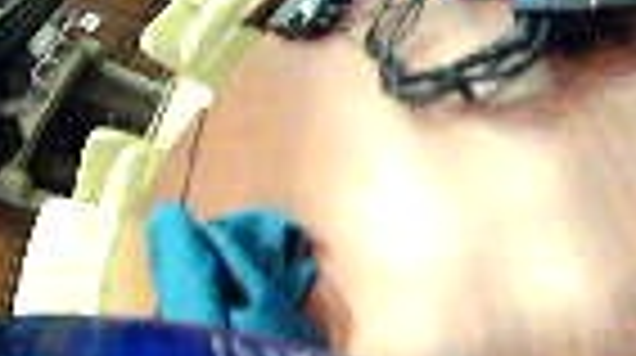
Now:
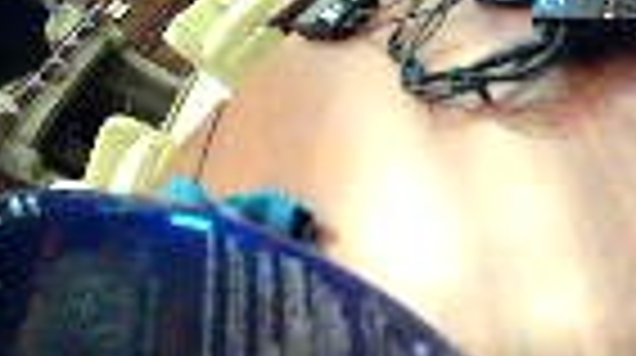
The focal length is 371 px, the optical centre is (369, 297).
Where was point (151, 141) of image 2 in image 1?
[136, 152]
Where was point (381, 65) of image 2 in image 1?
[360, 63]
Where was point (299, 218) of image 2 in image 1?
[291, 236]
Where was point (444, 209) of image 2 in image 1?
[439, 218]
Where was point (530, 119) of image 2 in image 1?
[518, 117]
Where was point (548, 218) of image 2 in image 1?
[547, 225]
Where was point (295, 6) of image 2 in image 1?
[268, 3]
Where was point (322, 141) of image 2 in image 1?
[308, 149]
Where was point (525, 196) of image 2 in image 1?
[522, 201]
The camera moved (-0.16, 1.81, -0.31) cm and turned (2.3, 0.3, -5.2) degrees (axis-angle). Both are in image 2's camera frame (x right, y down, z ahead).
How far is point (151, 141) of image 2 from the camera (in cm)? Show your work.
Same point in image 1: (136, 152)
Lens distortion: too large to triangulate
Depth by eye ≈ 156.6 cm
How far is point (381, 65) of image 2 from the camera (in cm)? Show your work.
Same point in image 1: (360, 63)
Lens distortion: too large to triangulate
Depth by eye ≈ 29.1 cm
